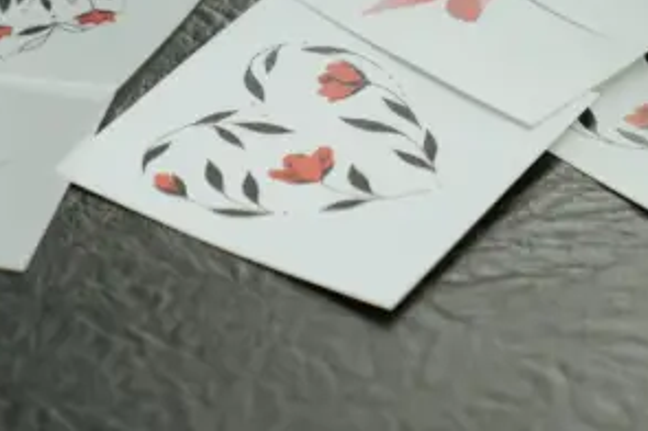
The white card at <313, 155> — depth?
30 inches

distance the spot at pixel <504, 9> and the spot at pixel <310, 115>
3 inches

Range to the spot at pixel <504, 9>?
32 inches

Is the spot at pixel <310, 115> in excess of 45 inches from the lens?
no

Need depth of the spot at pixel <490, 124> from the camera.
31 inches

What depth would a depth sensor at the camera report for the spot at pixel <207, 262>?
29 inches

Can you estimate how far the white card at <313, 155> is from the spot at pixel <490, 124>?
2 inches

